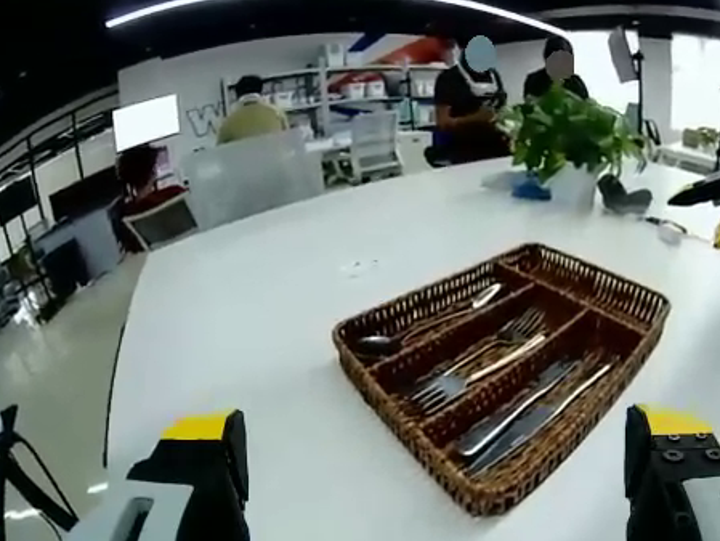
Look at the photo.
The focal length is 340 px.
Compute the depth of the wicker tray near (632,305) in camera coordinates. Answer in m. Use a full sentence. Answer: Measured from the camera, the wicker tray near (632,305) is 0.342 m away.
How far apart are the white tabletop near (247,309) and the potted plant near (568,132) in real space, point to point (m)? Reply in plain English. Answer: Straight-line distance, the white tabletop near (247,309) to the potted plant near (568,132): 0.777 m.
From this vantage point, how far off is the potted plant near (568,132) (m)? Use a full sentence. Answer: Relative to the camera, the potted plant near (568,132) sits at a depth of 0.638 m.
